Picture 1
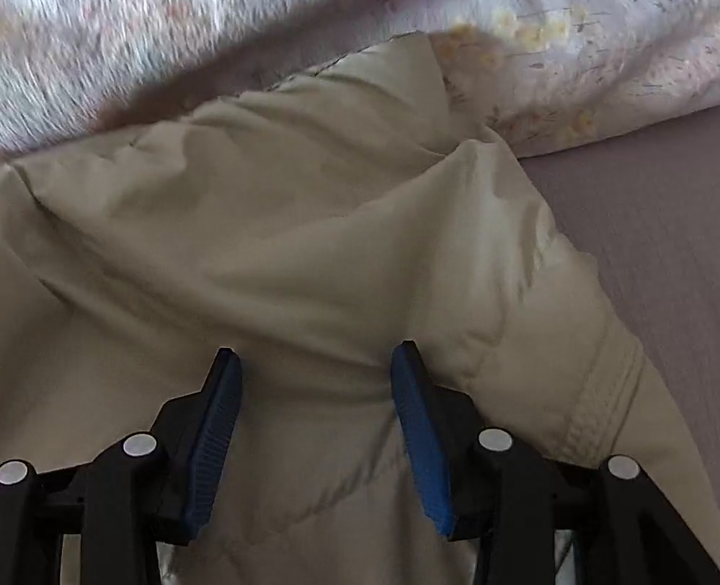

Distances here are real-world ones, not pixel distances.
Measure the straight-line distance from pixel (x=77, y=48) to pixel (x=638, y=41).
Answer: 294 mm
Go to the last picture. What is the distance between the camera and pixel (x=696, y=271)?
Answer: Estimated at 188 mm.
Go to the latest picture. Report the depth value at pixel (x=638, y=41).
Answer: Roughly 183 mm.
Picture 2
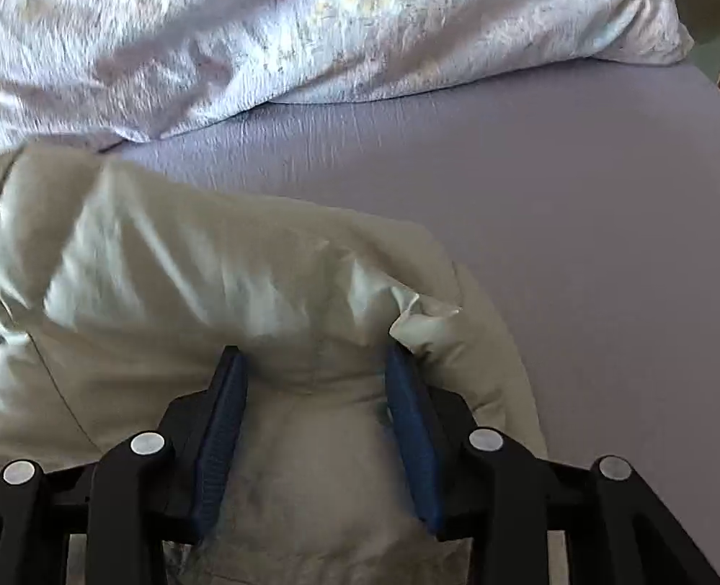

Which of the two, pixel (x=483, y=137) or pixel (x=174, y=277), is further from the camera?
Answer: That's pixel (x=483, y=137).
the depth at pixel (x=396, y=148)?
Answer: It's 248 mm away.
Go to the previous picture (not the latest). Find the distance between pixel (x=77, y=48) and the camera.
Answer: That's 154 mm.
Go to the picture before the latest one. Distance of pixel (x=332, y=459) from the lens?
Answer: Maybe 130 mm.
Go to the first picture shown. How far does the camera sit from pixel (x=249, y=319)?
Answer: Looks like 122 mm.
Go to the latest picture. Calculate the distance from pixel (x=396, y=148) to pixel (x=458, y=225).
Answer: Approximately 66 mm.
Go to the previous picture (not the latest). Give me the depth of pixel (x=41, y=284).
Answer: Estimated at 135 mm.
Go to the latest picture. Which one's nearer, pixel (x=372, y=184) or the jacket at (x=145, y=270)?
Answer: The jacket at (x=145, y=270) is closest.
